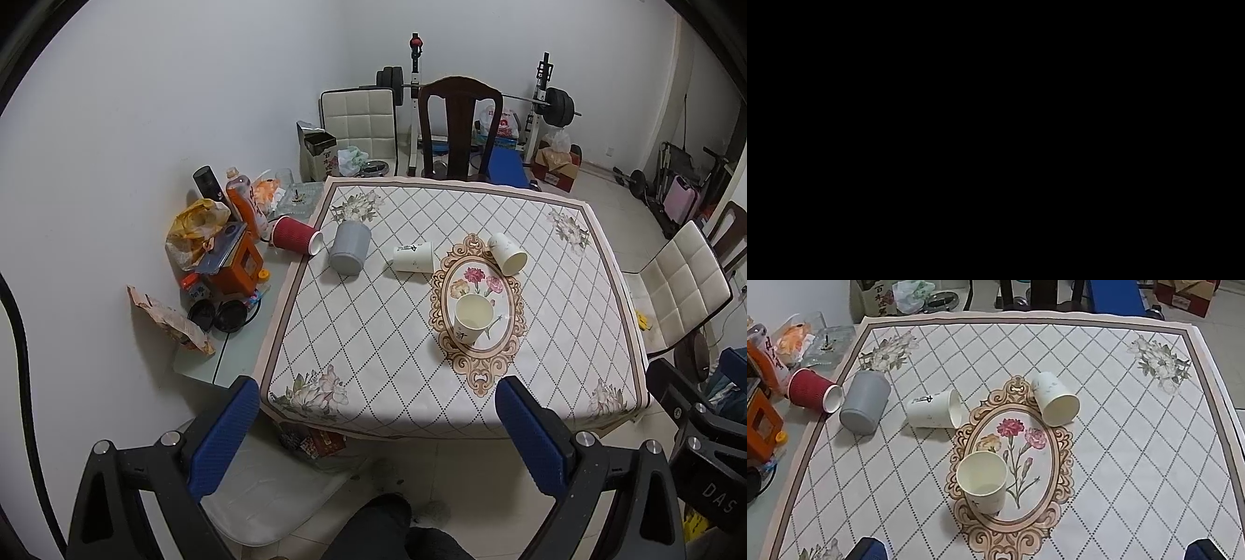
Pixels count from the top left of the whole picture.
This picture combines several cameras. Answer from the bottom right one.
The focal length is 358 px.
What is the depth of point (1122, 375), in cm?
74.4
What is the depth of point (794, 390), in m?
0.635
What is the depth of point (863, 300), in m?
1.182
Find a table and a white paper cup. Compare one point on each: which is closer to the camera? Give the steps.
Table: pixel (1130, 486), depth ≈ 58.7 cm
White paper cup: pixel (981, 481), depth ≈ 50.8 cm
Depths: 50.8 < 58.7
Closer to the camera: white paper cup
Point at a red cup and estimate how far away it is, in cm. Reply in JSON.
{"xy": [813, 389], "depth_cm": 63.9}
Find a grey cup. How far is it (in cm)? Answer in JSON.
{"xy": [865, 400], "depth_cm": 61.4}
